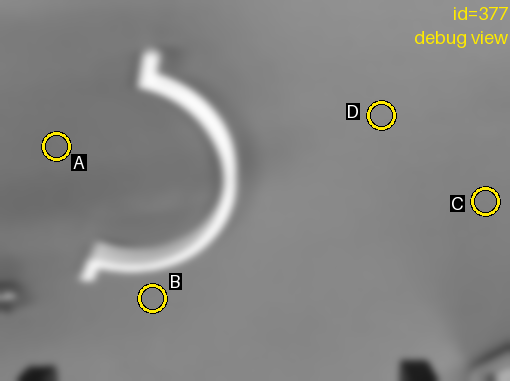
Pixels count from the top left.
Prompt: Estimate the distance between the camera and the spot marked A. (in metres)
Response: Around 0.443m.

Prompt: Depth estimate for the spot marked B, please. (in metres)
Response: Around 0.503m.

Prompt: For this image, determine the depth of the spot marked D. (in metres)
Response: Around 0.440m.

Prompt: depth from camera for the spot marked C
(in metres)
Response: Around 0.473m.

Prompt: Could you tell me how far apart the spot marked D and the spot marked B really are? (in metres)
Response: Around 0.246m.

